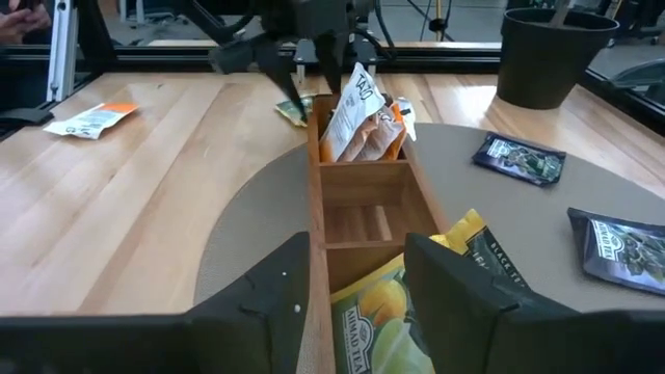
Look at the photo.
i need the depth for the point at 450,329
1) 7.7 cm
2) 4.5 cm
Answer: 1
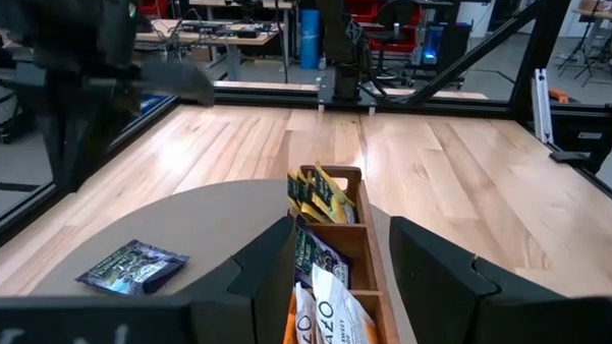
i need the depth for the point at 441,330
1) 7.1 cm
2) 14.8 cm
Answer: 1
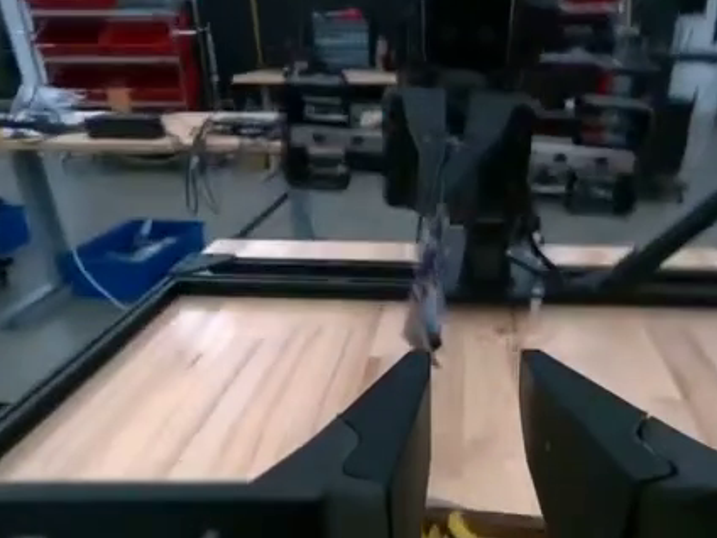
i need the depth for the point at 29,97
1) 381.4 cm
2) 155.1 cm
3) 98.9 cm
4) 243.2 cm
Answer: 4
